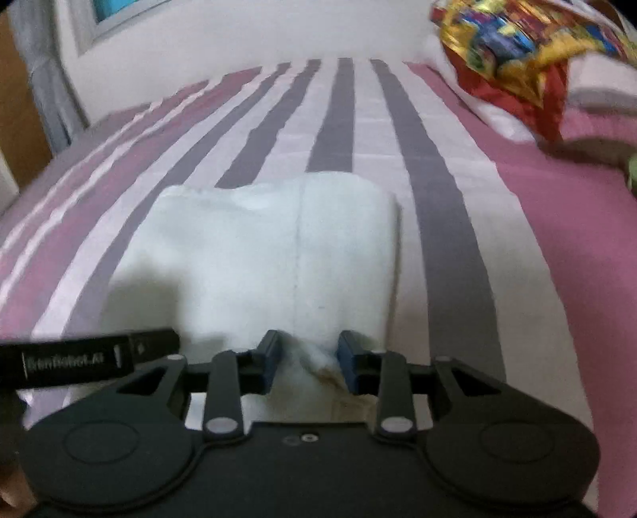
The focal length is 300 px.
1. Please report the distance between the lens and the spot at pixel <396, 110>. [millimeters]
417mm or so.
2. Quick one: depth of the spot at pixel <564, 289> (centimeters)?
I'd say 16.6cm.
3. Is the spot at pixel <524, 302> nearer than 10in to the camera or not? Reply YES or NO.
YES
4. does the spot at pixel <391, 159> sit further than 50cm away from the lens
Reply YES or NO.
NO
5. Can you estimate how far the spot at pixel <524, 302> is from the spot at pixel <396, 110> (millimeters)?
Roughly 377mm in a straight line.
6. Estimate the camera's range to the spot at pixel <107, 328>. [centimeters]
I'd say 18.1cm.
